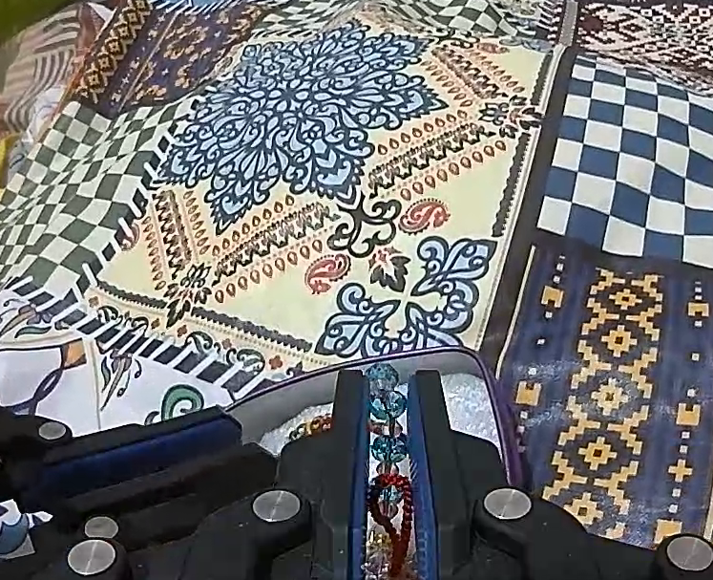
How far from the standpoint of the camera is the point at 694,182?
7.94 inches

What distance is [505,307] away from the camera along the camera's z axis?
7.38 inches

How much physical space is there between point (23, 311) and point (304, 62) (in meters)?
0.179

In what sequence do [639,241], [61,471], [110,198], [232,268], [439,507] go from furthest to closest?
1. [110,198]
2. [232,268]
3. [639,241]
4. [61,471]
5. [439,507]

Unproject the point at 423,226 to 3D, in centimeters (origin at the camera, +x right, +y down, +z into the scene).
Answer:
(2.4, -2.2, 21.0)

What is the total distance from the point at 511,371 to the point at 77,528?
13.0 centimetres

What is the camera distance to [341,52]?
0.897 ft

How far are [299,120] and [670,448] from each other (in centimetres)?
19.6

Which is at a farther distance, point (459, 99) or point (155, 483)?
point (459, 99)

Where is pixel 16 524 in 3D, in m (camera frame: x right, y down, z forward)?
(-0.125, 0.088, 0.179)

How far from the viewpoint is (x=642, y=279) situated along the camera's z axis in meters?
0.182

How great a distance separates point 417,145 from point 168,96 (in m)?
0.255

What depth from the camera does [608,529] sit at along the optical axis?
0.456 ft

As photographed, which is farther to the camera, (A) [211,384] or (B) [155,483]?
(A) [211,384]

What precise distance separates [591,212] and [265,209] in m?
0.124

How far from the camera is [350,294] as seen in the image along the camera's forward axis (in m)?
0.208

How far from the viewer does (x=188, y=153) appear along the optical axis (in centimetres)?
26.8

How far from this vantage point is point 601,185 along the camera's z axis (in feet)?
0.657

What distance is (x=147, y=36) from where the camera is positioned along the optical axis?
46.1 cm

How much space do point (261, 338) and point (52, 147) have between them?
0.322 metres

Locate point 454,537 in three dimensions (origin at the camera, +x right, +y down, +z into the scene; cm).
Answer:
(1.3, 3.5, 7.7)

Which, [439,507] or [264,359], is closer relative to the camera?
[439,507]

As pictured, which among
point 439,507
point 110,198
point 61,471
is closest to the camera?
point 439,507
